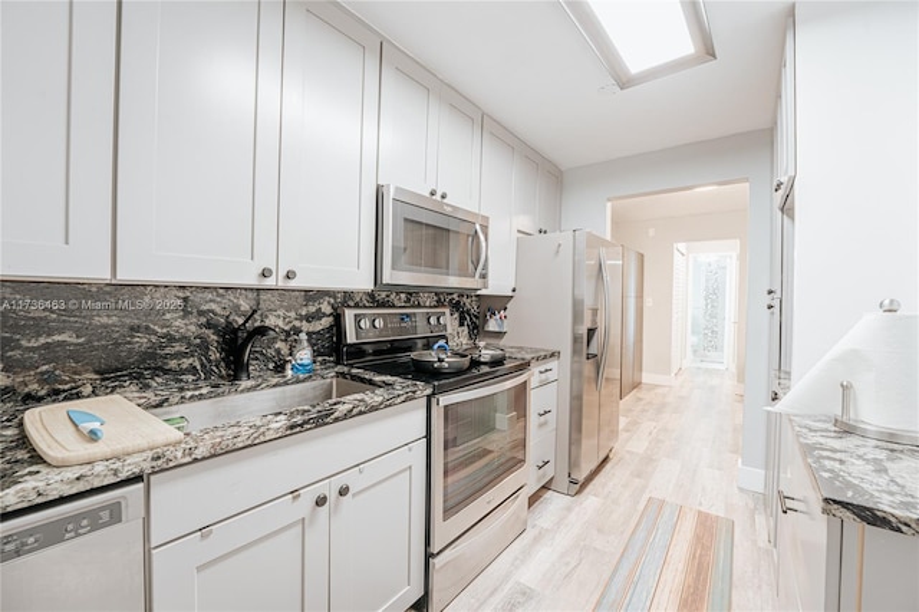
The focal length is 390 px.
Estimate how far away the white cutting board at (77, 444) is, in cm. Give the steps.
Edge pixels: (33, 449), (173, 426)
Actual span: about 31.6 cm
Span in pixels = sqrt((173 - 33)^2 + (449 - 426)^2) = 142 px
Depth = focal length * actual span / span in pixels = 390 * 31.6 / 142 = 86.8 cm
